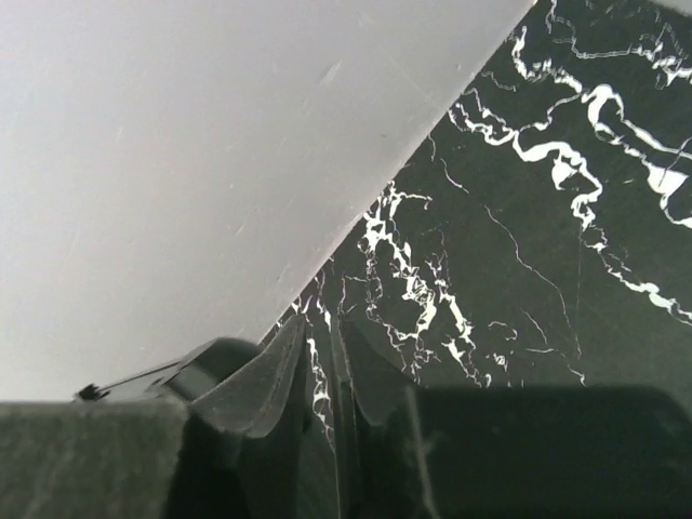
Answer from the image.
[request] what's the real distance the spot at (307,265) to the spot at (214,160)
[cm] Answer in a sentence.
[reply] The distance is about 15.6 cm.
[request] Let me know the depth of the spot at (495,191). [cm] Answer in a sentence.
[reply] The depth is 34.4 cm.
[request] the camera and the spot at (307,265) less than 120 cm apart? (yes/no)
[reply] Yes.
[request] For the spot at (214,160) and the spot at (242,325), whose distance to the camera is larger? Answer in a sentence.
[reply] The spot at (242,325) lies farther out.
